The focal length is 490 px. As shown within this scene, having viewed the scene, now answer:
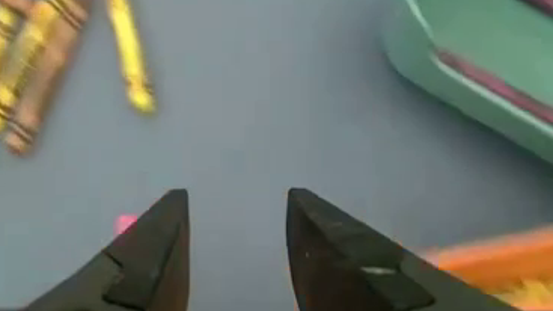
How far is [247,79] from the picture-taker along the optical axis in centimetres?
23.5

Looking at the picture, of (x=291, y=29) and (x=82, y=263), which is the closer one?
(x=82, y=263)

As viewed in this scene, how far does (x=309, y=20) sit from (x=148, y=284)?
201 mm

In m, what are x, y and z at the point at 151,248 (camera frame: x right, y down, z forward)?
(-0.019, 0.014, 0.073)

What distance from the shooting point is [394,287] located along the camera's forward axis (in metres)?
0.066

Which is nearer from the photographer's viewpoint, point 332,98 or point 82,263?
point 82,263

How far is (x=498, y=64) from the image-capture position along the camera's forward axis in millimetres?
244

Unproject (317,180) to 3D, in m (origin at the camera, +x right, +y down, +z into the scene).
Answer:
(0.017, 0.011, 0.227)

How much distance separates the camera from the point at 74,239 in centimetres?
21.1

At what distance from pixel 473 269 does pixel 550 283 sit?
0.060 m

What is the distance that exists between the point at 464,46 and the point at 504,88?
0.085 feet

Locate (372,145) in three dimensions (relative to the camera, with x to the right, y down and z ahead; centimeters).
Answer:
(4.2, -0.5, 23.3)

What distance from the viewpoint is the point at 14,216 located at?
0.211 meters

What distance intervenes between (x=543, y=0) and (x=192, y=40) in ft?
0.540

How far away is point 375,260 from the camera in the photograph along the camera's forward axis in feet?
0.241

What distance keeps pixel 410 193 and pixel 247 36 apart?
104mm

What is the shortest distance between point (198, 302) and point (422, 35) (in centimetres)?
14.0

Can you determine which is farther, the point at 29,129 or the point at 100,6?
the point at 100,6

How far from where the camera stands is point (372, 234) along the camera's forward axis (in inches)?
3.27

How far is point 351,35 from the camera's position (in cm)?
24.4

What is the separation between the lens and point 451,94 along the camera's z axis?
21.9 centimetres
